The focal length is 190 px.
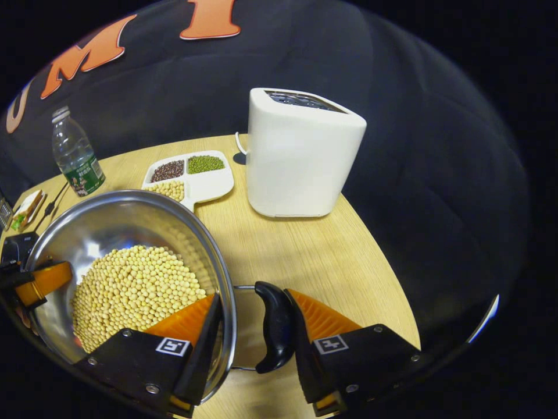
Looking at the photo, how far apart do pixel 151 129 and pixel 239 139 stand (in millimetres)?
270

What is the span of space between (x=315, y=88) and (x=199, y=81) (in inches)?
13.00

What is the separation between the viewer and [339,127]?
0.145 meters

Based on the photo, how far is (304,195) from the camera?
203mm

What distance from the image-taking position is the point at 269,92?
0.736ft

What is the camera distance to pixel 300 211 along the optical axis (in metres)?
0.221

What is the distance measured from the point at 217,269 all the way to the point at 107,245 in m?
0.162

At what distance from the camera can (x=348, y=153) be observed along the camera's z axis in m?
0.169

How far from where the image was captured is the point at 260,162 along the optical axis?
0.585 ft

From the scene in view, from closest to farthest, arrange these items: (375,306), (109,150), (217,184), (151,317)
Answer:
1. (151,317)
2. (375,306)
3. (217,184)
4. (109,150)

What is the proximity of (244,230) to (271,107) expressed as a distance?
0.496 ft

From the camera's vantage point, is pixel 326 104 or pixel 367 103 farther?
pixel 367 103

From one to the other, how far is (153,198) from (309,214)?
0.574ft

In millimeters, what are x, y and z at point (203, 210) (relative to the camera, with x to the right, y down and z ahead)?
(-97, 1, 226)

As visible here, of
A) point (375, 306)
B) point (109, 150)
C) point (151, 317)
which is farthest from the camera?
point (109, 150)

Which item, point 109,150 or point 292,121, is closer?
point 292,121

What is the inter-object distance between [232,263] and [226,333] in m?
0.100

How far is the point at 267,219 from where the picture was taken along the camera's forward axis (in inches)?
9.07

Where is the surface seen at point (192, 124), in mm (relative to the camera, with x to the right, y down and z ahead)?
(-229, -271, 427)

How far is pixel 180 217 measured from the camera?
0.141 metres

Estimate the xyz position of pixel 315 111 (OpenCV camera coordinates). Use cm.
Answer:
(3.5, -9.6, 14.0)

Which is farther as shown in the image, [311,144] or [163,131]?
[163,131]

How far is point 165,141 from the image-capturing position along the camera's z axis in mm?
425
